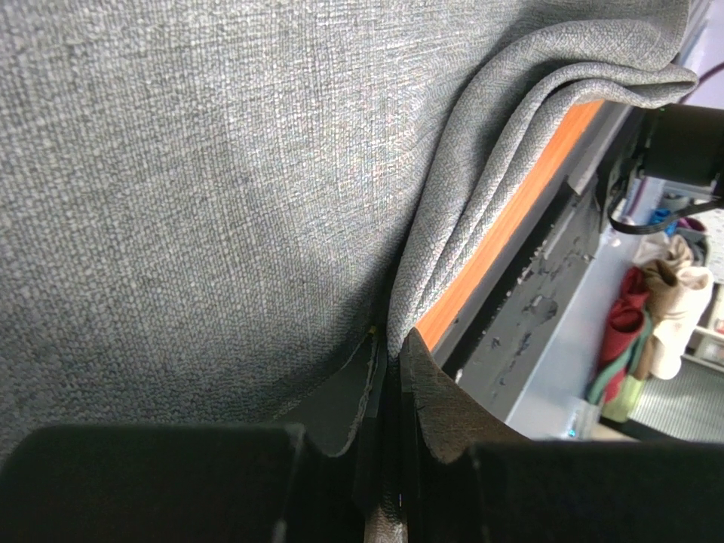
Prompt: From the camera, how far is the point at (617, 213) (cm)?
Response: 42.9 centimetres.

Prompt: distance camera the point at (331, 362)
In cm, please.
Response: 12.8 centimetres.

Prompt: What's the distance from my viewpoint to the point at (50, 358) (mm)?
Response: 74 millimetres.

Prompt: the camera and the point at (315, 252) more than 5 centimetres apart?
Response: Yes.

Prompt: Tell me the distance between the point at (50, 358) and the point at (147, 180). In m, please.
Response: 0.030 metres.

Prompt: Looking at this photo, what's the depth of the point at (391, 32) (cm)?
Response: 10.9 centimetres.

